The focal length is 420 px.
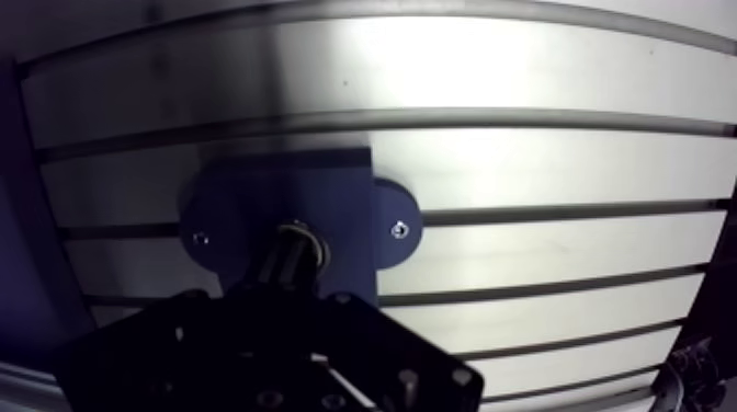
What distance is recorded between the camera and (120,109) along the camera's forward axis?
173mm

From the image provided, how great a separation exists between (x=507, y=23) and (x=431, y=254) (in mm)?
119

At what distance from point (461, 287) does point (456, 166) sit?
0.070 metres

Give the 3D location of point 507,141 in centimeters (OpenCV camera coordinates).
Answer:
(6.6, -3.5, 18.5)

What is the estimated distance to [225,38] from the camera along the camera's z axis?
16.1cm

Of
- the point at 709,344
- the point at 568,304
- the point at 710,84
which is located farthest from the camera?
the point at 709,344

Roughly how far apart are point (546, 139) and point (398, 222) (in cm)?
8.2

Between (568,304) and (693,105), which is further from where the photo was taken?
(568,304)

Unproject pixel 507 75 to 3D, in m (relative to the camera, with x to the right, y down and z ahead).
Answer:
(0.063, -0.063, 0.170)

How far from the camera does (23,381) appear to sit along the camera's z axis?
281 millimetres

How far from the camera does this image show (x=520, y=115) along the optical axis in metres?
0.184

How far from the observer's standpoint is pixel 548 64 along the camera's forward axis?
167 millimetres

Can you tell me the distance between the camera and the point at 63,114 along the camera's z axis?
17.2 centimetres

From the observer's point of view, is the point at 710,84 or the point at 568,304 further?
the point at 568,304

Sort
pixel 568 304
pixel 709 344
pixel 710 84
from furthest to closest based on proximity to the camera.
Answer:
pixel 709 344, pixel 568 304, pixel 710 84

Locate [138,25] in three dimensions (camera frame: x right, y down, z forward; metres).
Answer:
(-0.102, -0.086, 0.155)

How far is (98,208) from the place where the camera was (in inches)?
7.81

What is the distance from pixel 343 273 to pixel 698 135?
0.699ft

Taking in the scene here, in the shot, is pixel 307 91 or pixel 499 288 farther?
pixel 499 288

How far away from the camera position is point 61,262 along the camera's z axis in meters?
0.206

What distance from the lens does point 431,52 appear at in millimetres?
166

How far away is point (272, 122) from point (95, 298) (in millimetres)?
173

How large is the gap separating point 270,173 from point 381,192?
50 mm
